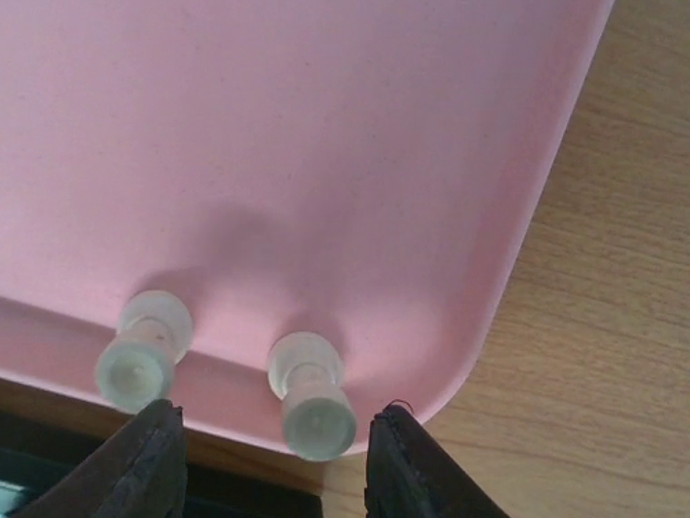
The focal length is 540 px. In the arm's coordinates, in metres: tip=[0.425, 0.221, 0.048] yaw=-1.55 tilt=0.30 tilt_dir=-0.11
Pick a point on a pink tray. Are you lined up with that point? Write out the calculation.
Pink tray: pixel (283, 119)
Going straight down, the gripper lands at: (282, 425)
Error right in the picture ~ 0.000 m
Error up in the picture ~ 0.056 m
Picture right, in the arm's axes = (cos(yaw), sin(yaw)) = (cos(-1.55), sin(-1.55)) = (0.021, -1.000)
Picture up, in the arm's axes = (-sin(yaw), cos(yaw)) = (1.000, 0.021)
Move = error right * picture right + error up * picture up = 0.000 * (0.021, -1.000) + 0.056 * (1.000, 0.021) = (0.056, 0.001) m
Target = tip + move = (0.425, 0.221) + (0.056, 0.001) = (0.481, 0.222) m
Distance to move = sqrt(0.056**2 + 0.001**2) = 0.056 m
Lined up (within 0.02 m)? 0.056 >= 0.02, so no
